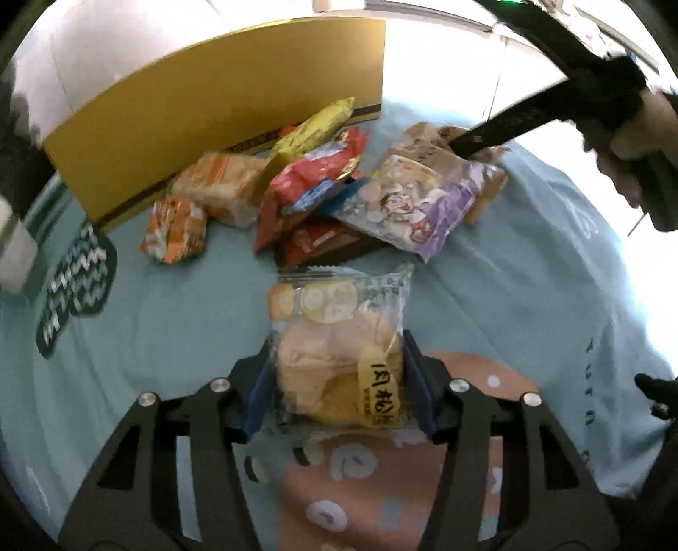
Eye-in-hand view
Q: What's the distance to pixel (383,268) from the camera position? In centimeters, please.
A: Maybe 15.7 centimeters.
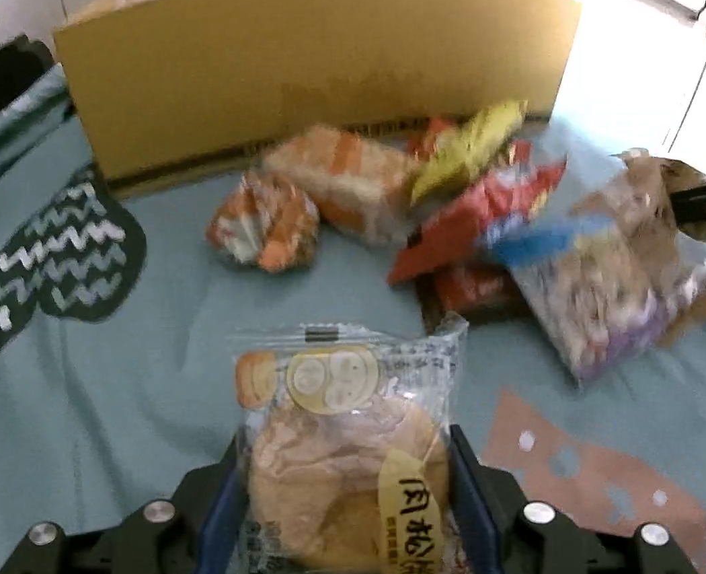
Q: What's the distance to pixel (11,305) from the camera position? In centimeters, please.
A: Maybe 17.8 centimeters.
